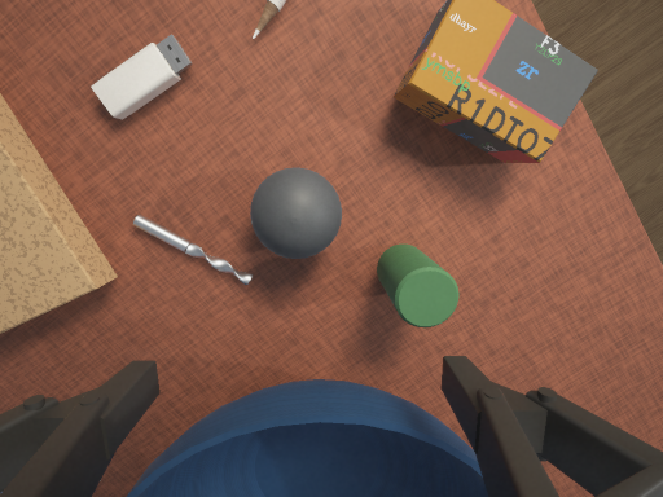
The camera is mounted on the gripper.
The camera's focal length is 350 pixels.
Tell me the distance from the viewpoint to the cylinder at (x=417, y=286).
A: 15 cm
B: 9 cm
A
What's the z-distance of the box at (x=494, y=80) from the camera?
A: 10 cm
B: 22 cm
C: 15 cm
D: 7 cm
C
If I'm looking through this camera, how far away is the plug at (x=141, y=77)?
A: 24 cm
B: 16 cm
B
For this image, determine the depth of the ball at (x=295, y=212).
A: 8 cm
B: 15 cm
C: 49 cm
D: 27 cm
B
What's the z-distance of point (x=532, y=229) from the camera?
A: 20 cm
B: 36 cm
A
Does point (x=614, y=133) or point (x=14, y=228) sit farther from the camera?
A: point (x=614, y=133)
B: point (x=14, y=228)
A
